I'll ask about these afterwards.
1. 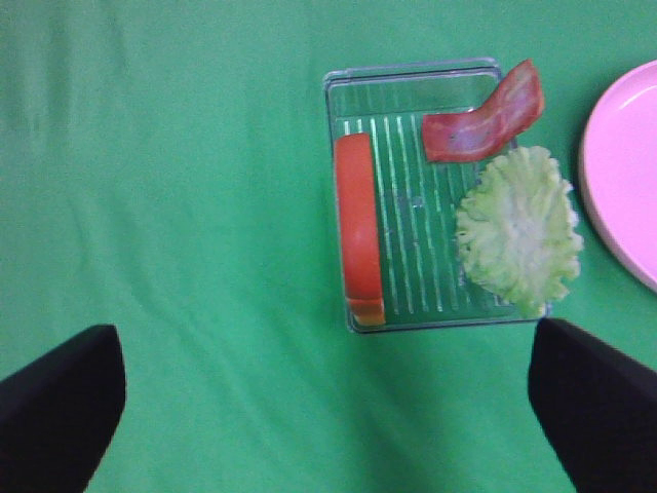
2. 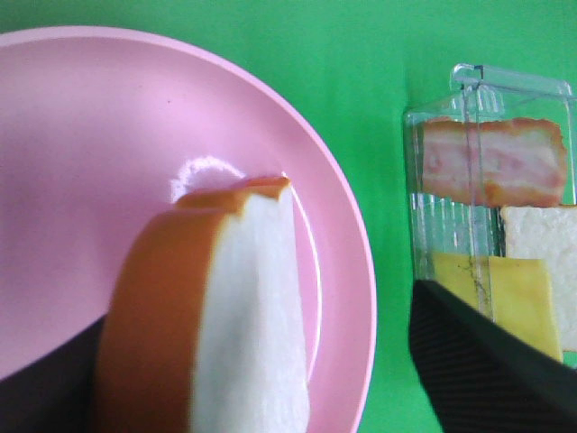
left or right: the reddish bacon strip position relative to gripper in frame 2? right
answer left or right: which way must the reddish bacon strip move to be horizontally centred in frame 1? left
